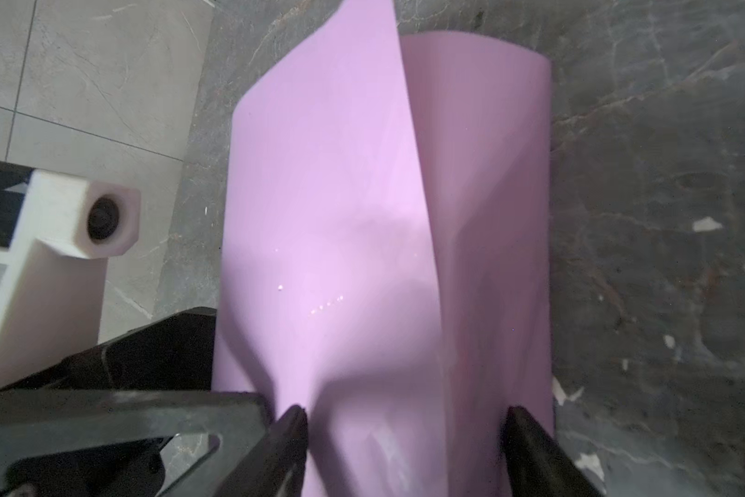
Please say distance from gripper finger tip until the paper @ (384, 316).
roughly 3.4 cm

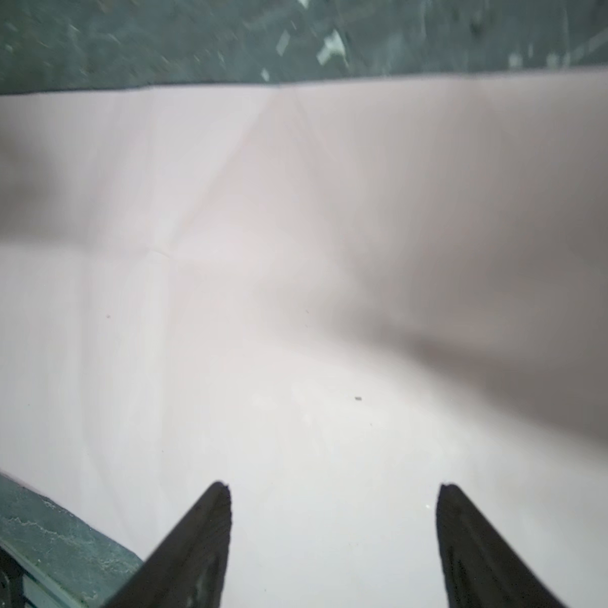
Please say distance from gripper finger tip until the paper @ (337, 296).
roughly 7.2 cm

